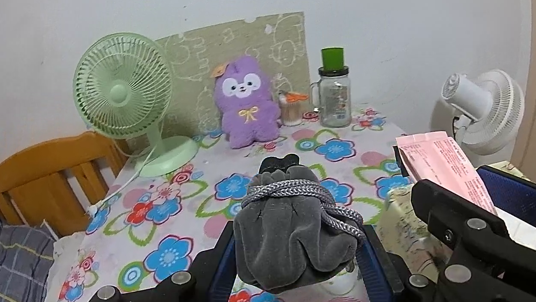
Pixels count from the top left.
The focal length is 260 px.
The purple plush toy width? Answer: approximately 12.8 cm
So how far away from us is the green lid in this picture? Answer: approximately 56.2 cm
